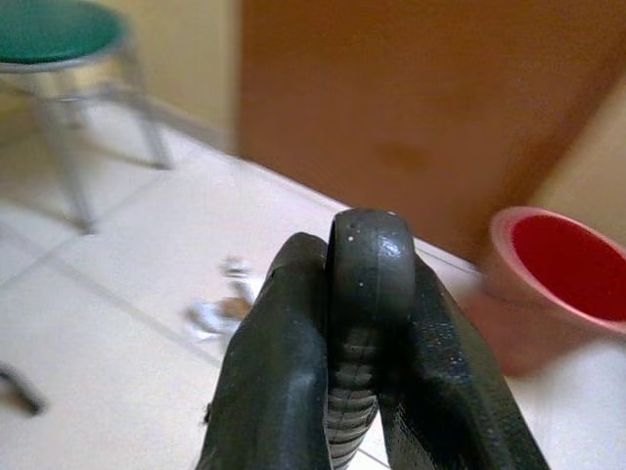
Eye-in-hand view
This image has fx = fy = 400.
The distance separating the green stool at <60, 29> and pixel <531, 110> is roughly 1.027 meters.
Pixel <587, 234> lies at a distance from pixel <354, 255> of about 0.987 meters.
Pixel <354, 255> has a depth from the camera of 0.063 meters.
The distance from the camera to the green stool at <60, 29> is 0.862 meters.
